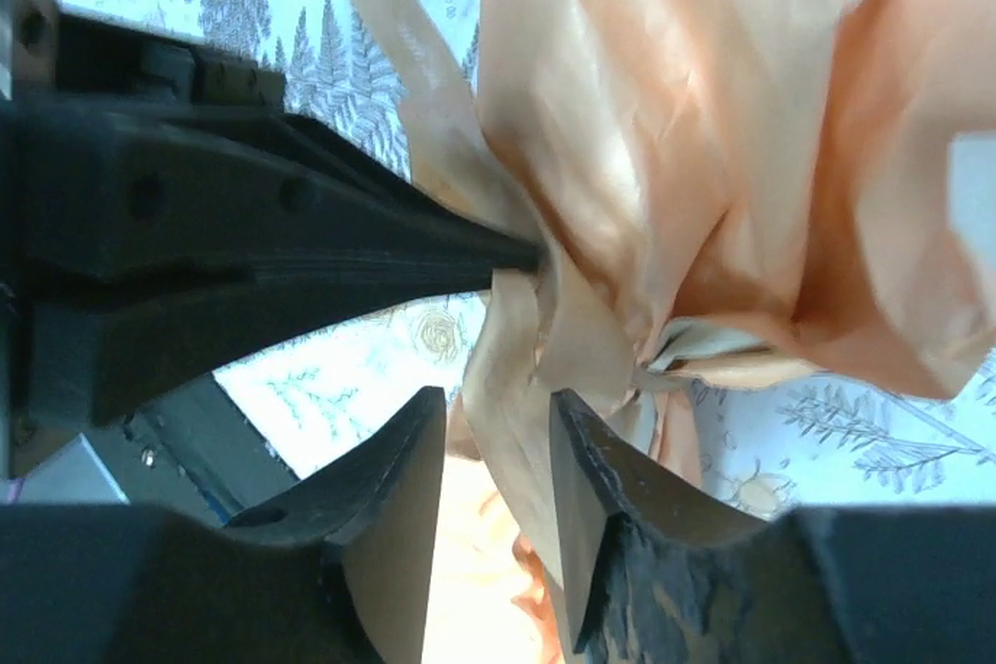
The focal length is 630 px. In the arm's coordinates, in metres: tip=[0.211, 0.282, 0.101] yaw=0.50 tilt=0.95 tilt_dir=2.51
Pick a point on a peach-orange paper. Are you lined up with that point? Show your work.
Peach-orange paper: at (714, 119)
Where the gripper would land if lowered vertically: (531, 390)
Gap right in the image ≈ 0.043 m
Gap up in the image ≈ 0.066 m
Image right, in the arm's axes = (cos(yaw), sin(yaw)) = (cos(0.50), sin(0.50)) = (0.878, 0.479)
Image up, in the arm's axes = (-sin(yaw), cos(yaw)) = (-0.479, 0.878)
Move = gap right × image right + gap up × image up = 0.043 × (0.878, 0.479) + 0.066 × (-0.479, 0.878) = (0.006, 0.079) m
Target = tip + move = (0.211, 0.282) + (0.006, 0.079) = (0.217, 0.361) m
Distance to move = √(0.006² + 0.079²) = 0.079 m
Lined up (within 0.02 m)? 0.079 ≥ 0.02, so no
